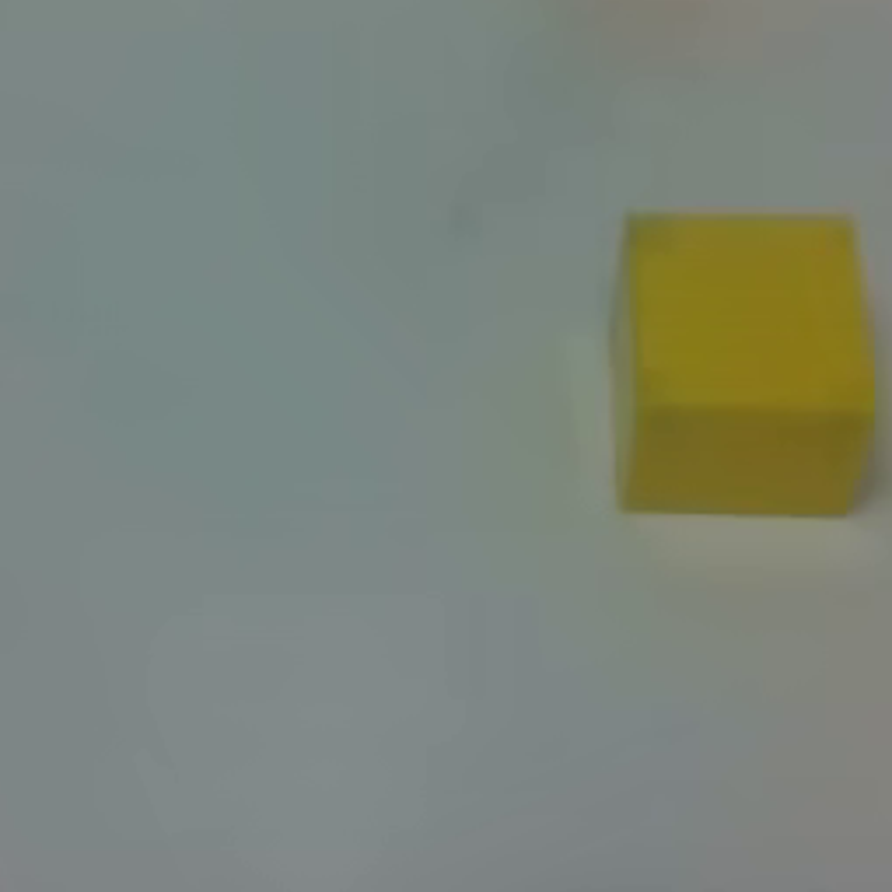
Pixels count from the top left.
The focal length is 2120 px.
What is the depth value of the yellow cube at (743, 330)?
It's 34.7 cm away.
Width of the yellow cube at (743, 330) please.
Around 4.0 cm across.
